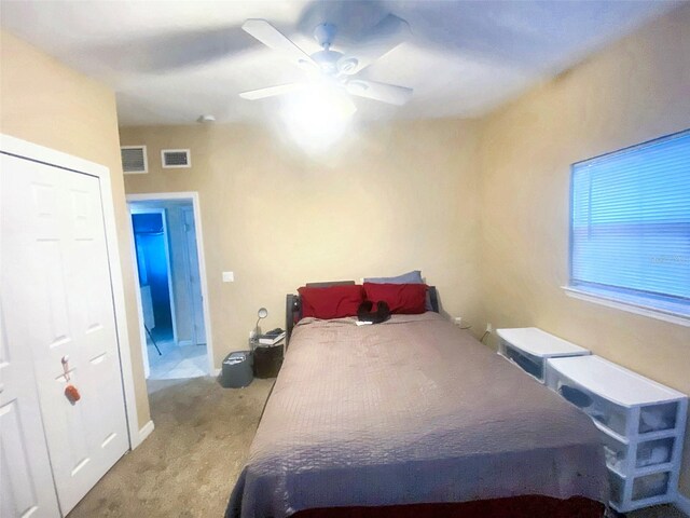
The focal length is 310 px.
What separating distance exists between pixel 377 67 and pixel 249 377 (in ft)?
9.55

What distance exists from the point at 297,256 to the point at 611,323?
2.63 m

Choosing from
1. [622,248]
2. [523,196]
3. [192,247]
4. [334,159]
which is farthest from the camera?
[192,247]

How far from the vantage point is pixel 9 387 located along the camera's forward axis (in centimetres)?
144

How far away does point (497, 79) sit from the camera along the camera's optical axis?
238 cm

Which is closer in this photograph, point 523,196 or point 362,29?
point 362,29

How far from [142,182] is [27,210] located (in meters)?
1.71

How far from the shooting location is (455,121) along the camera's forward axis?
3312mm

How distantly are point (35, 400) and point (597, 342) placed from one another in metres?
3.30

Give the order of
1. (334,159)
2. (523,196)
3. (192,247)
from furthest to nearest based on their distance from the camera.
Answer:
(192,247) → (334,159) → (523,196)

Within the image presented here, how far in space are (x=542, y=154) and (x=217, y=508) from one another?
130 inches

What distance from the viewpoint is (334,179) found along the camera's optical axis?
10.8ft

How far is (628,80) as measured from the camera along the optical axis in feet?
5.96

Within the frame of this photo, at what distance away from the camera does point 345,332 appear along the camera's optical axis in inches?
101

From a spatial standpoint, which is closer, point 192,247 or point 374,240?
point 374,240

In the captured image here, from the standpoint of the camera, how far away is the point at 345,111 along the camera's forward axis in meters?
2.20

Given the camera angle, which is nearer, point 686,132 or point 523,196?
point 686,132

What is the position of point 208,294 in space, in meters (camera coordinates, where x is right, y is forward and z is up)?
(-1.44, 3.28, -0.37)

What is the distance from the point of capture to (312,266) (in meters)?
3.36

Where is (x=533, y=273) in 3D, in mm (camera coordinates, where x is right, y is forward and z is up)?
(1633, 2695, -126)

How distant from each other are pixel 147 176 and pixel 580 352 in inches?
158

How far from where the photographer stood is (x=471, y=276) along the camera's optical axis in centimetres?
348

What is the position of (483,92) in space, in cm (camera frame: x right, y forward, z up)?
(117, 262, 140)
